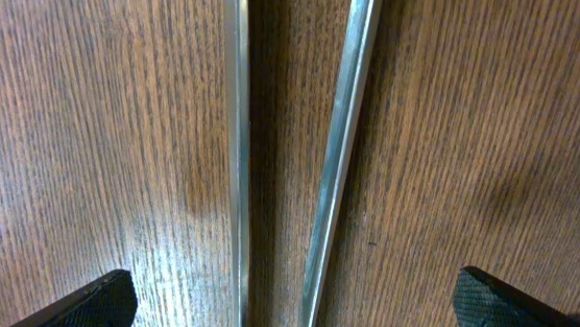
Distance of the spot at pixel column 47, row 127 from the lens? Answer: 10.6 cm
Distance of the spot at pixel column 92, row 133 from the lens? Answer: 10.6 cm
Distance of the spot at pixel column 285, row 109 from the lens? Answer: 10.1 cm
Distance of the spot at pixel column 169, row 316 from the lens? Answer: 13.0 cm
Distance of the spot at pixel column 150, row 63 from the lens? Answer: 9.9 cm
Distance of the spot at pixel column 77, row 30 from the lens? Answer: 9.6 cm
